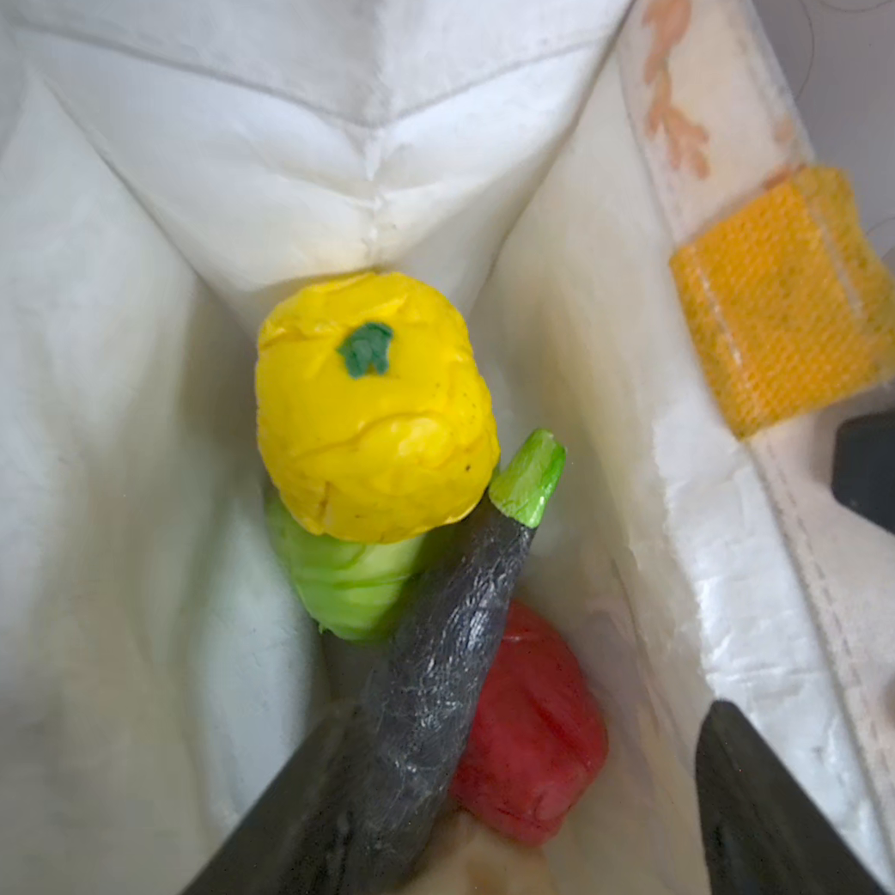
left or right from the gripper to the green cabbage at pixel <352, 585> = left
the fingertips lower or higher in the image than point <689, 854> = higher
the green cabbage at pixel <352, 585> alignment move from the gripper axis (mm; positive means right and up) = -54, -38
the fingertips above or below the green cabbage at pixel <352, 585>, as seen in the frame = below
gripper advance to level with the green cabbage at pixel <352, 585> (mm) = 76
